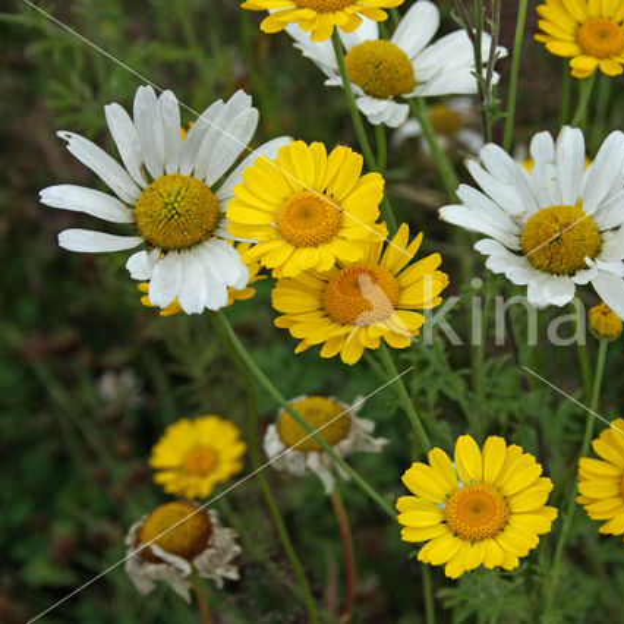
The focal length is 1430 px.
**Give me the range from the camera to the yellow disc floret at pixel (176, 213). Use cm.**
23.2

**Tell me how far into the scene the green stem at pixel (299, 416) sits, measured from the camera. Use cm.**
23.7

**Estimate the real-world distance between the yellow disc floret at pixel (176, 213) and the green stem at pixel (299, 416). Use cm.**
3.9

